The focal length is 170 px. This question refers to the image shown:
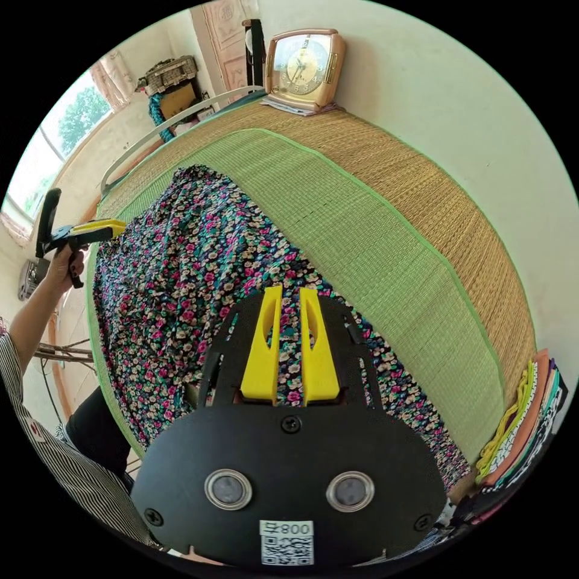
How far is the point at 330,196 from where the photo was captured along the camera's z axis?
223mm

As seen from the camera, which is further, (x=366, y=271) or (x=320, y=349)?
(x=366, y=271)

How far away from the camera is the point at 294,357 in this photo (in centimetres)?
17.7

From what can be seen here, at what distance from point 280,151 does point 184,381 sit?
1.377 ft

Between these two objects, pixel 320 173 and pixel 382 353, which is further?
pixel 320 173

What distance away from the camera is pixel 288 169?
0.245m

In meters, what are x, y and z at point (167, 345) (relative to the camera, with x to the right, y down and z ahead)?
(-0.157, 0.064, 0.180)

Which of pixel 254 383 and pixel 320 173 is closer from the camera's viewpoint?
pixel 254 383

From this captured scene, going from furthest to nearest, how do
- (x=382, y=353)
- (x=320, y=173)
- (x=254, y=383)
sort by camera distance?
(x=320, y=173) → (x=382, y=353) → (x=254, y=383)

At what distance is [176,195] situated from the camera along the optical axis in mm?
252

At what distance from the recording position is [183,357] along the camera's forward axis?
18.6cm

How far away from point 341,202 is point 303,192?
2.34 inches

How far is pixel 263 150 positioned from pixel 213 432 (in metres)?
0.407

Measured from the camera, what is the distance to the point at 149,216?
25.2 centimetres

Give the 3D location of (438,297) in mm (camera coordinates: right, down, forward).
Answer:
(195, 3, 173)

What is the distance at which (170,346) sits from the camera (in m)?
0.180

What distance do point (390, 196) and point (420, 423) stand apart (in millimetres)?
325

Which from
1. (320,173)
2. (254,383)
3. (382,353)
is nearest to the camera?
(254,383)

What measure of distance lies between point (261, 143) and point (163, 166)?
0.985 feet

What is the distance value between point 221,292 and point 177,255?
0.366 ft

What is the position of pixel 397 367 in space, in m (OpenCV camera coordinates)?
(0.124, 0.083, 0.164)

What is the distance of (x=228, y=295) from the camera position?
0.662ft

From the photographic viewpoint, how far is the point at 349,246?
0.667 feet
